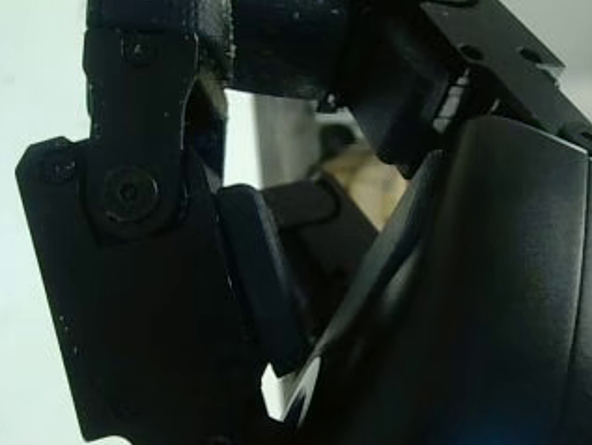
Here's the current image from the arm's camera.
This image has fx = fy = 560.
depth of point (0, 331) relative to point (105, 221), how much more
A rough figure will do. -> 21 cm
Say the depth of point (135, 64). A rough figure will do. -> 7 cm
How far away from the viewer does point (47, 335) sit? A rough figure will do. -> 30 cm
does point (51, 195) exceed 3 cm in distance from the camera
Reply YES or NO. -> YES
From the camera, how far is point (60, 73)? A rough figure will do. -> 31 cm
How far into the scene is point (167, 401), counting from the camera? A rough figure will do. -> 7 cm
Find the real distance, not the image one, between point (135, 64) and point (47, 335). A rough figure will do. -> 27 cm
